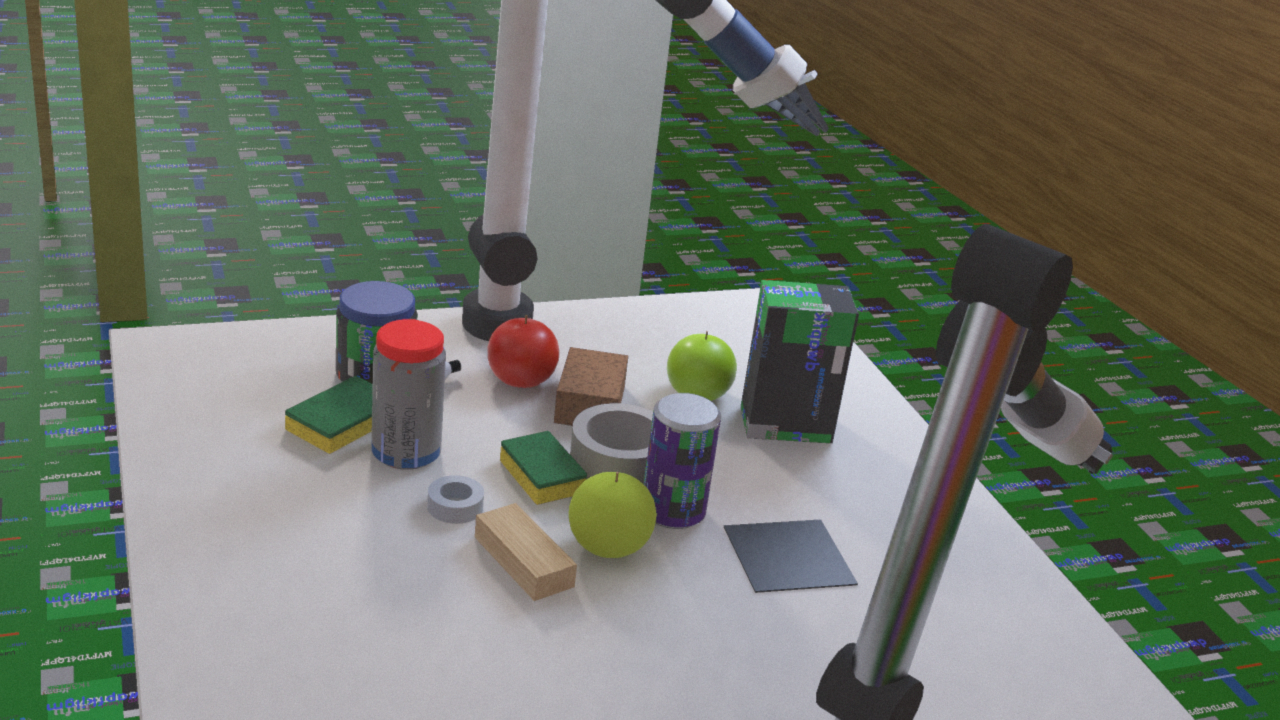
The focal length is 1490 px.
The distance from the sponge near (542, 466) to the jar near (408, 394) is 0.15 metres.
The depth of the jar near (408, 394) is 1.46 metres.
The 3D distance between the spot at pixel (3, 719) and the box near (589, 382) comes to 1.34 metres.
Depth-wise, of the spot at pixel (1201, 651) and the sponge near (542, 466), the nearer is the sponge near (542, 466).
The depth of the box near (589, 382) is 1.62 metres.
